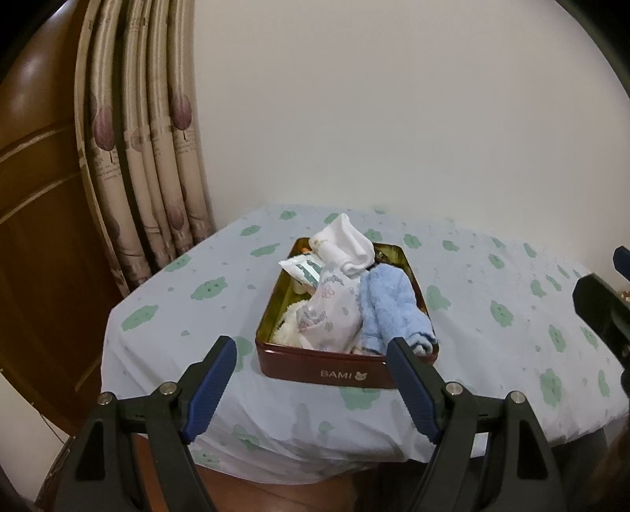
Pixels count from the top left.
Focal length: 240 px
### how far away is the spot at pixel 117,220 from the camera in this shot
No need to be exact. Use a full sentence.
From where the picture was taken, the spot at pixel 117,220 is about 0.51 m away.

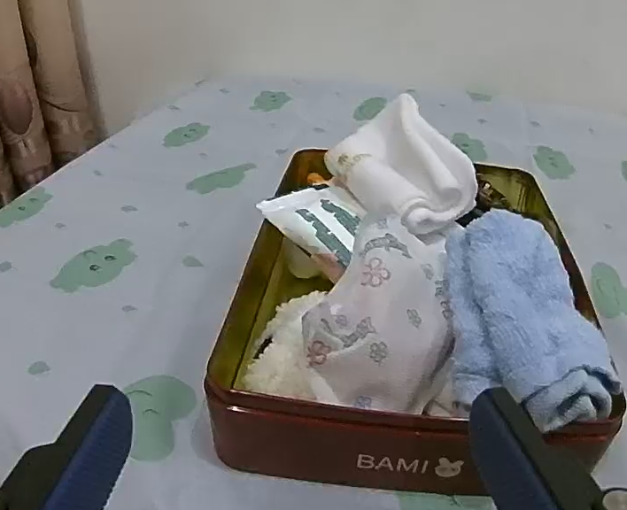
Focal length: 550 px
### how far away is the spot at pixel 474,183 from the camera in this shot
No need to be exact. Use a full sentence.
From where the picture was taken, the spot at pixel 474,183 is about 0.28 m away.

